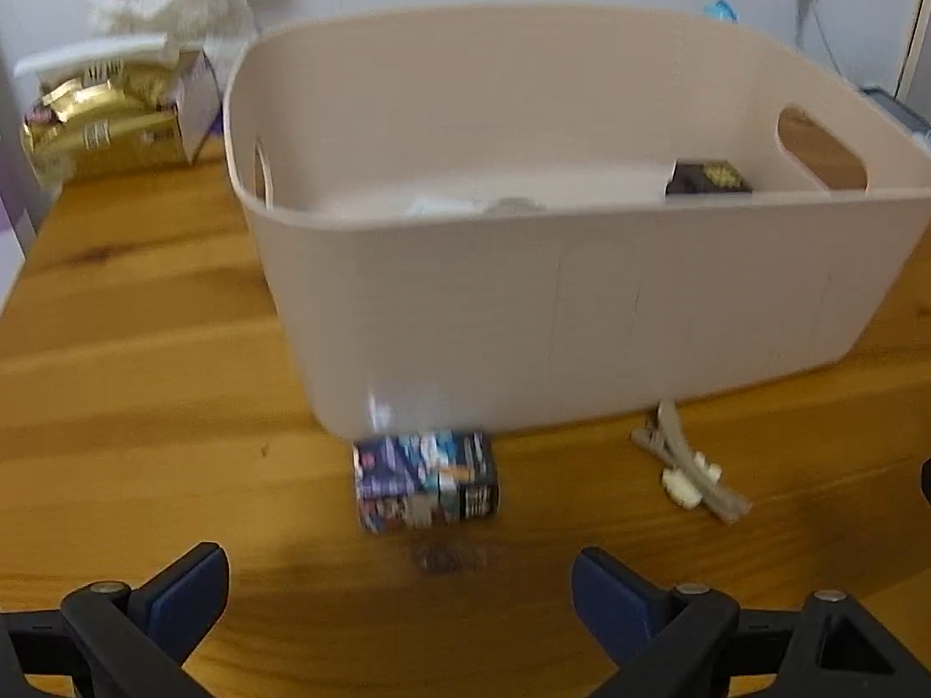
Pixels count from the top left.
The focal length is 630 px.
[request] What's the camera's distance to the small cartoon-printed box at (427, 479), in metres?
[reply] 0.215 m.
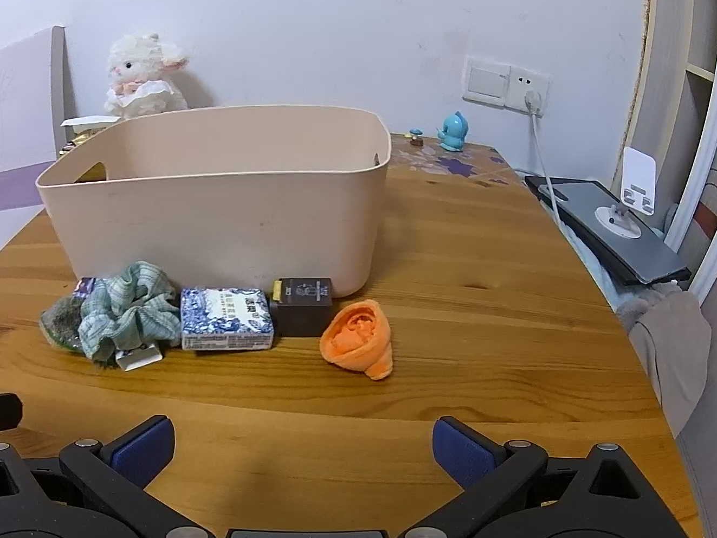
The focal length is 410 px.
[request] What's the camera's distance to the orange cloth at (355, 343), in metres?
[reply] 0.281 m.
